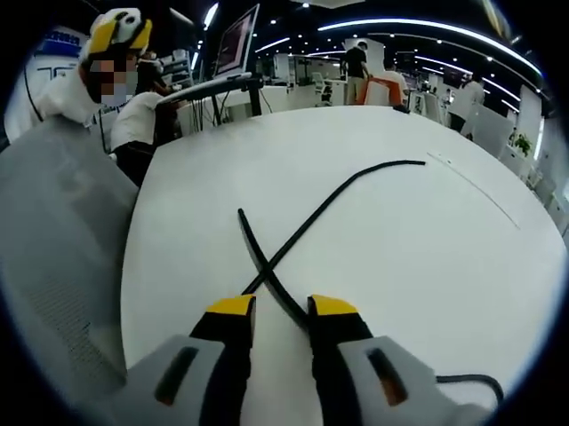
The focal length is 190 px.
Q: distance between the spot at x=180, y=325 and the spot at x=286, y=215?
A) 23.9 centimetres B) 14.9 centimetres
B
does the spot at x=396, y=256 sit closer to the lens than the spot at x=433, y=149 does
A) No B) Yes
B
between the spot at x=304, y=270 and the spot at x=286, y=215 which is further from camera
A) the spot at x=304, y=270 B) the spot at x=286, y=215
B
